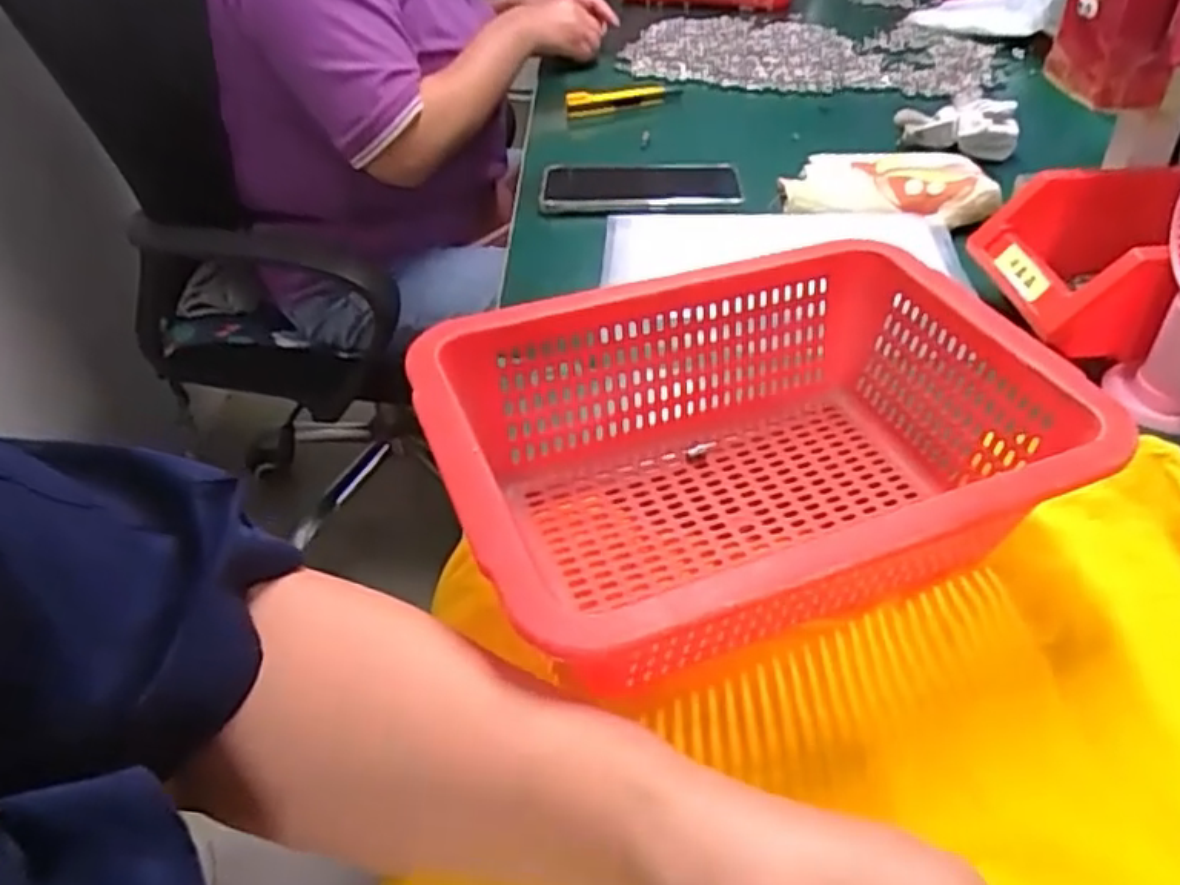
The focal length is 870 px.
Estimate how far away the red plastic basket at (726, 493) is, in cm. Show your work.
Endpoints: (492, 584), (1074, 365)
True size ≈ 28.0 cm
Apparent size = √((1074 - 492)² + (584 - 365)²) = 622 px
Depth = focal length × true size / apparent size = 870 × 28.0 / 622 = 39.2 cm
